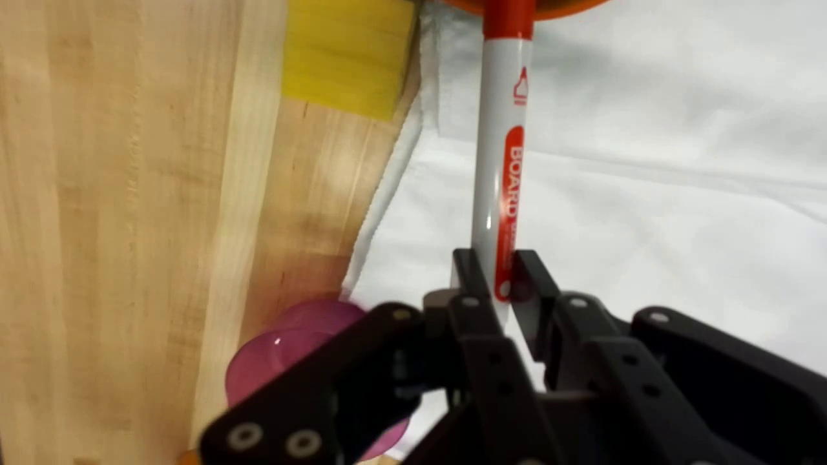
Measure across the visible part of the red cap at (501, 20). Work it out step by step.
Actual size: about 1.5 cm
Opposite edges: (484, 20), (533, 20)
Size in pixels = 533 - 484 = 49 px
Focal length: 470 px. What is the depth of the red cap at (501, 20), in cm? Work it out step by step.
Depth = focal length * actual size / size in pixels = 470 * 1.5 / 49 = 14.4 cm
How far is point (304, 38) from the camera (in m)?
0.198
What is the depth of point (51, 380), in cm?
39.1
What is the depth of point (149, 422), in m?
0.401
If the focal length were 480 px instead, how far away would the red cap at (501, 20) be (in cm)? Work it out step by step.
Depth = focal length * actual size / size in pixels = 480 * 1.5 / 49 = 14.7 cm
